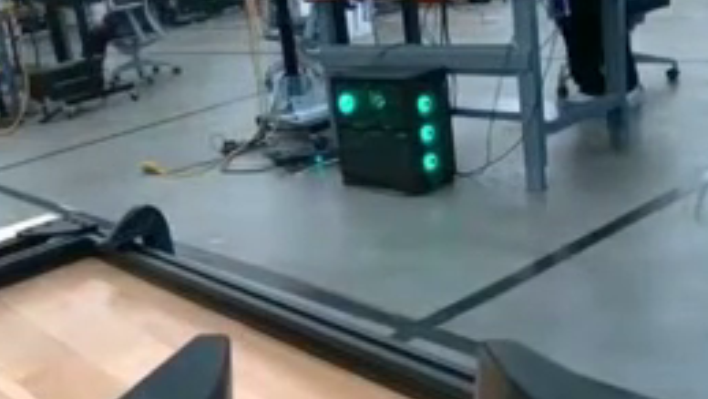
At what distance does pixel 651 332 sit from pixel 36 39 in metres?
4.290

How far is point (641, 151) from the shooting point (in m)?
3.879

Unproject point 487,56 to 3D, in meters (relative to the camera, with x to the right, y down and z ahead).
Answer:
(0.535, -0.585, 3.690)

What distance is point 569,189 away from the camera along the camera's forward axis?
11.582 feet

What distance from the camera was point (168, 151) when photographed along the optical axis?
4.668 metres

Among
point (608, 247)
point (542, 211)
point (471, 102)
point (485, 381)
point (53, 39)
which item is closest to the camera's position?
point (485, 381)

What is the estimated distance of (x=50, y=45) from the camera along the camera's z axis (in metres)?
5.408

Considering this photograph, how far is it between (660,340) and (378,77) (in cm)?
183.1

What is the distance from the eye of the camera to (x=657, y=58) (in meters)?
4.960

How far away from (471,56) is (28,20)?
9.652 feet

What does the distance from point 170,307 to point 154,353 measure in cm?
7.9

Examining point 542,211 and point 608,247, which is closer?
point 608,247

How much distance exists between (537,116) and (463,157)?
589 mm

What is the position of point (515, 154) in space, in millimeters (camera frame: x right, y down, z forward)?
(719, -202, 4097)

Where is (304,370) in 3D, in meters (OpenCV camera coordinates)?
(-0.032, 0.105, 0.536)

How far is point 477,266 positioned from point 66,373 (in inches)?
96.66

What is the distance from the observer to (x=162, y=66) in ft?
19.306

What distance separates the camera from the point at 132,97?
212.46 inches

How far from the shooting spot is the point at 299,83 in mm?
4617

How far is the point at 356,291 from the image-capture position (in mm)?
2873

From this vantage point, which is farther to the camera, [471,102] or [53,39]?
[53,39]

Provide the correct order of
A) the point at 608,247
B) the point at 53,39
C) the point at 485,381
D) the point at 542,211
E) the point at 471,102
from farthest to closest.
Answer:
the point at 53,39
the point at 471,102
the point at 542,211
the point at 608,247
the point at 485,381
